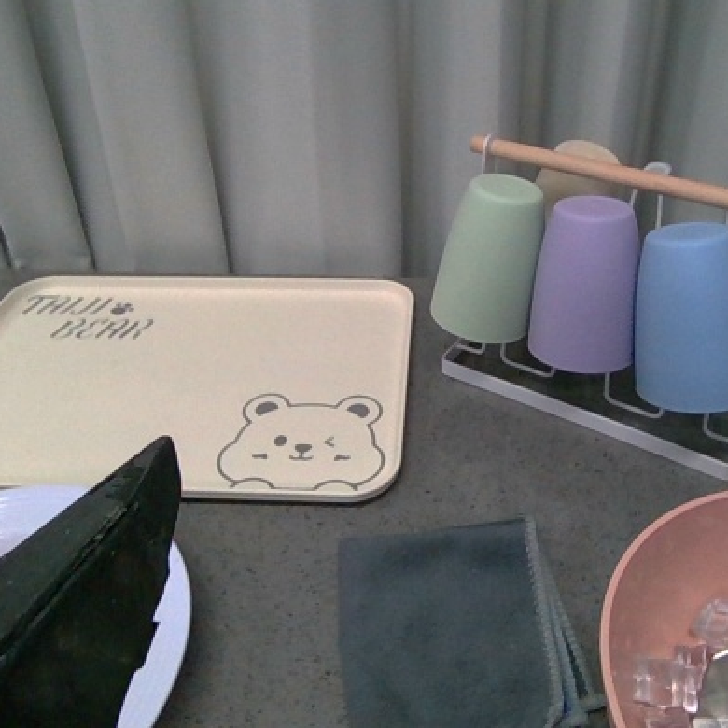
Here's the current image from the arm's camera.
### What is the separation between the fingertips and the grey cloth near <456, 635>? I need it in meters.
0.332 m

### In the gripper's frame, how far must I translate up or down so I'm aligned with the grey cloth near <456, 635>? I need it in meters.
down 0.284 m

